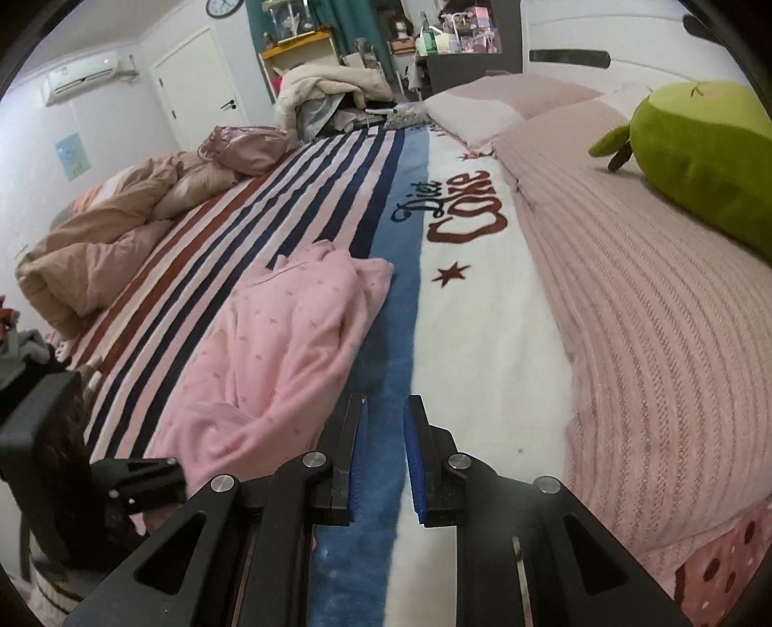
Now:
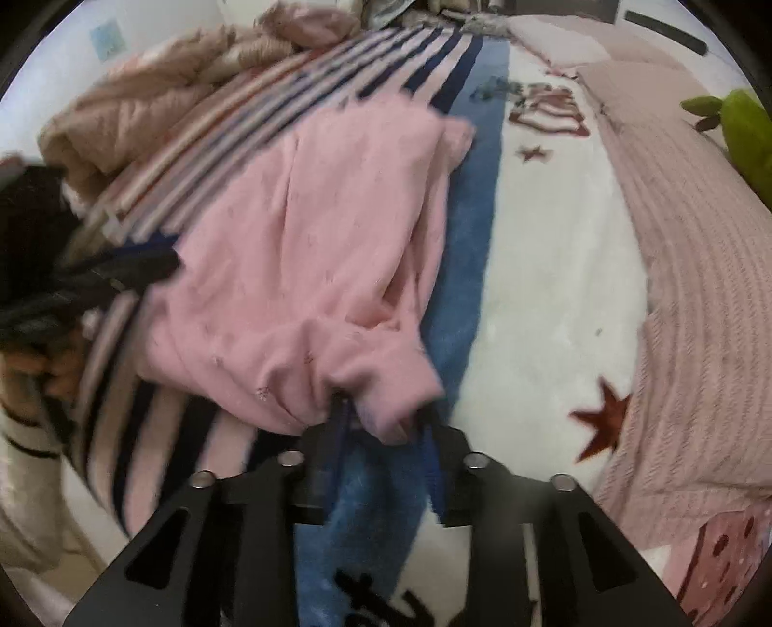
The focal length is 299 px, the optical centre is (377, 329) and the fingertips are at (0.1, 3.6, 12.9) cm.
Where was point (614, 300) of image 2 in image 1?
[536, 414]
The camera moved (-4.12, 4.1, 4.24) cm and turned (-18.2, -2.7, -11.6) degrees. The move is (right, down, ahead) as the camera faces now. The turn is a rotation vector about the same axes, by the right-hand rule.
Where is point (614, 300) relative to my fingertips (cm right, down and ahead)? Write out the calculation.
Match in image 1: (536, 414)
Lens distortion: too large to triangulate
Depth ≈ 14.4 cm
Right of the camera ≈ 15.1 cm
Down from the camera ≈ -1.9 cm
Offset = (right, down, depth) − fingertips = (15.1, -1.9, 14.4) − (0.1, 3.6, 12.9) = (15.0, -5.5, 1.5) cm
Is that point where the fingertips would close? no
